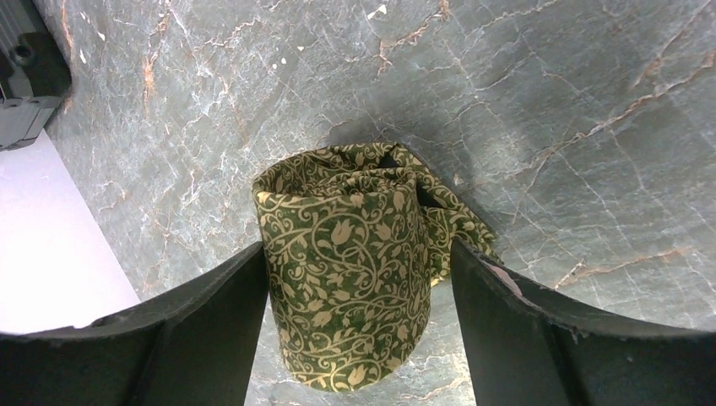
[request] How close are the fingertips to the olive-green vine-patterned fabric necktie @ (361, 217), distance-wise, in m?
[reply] 0.04 metres
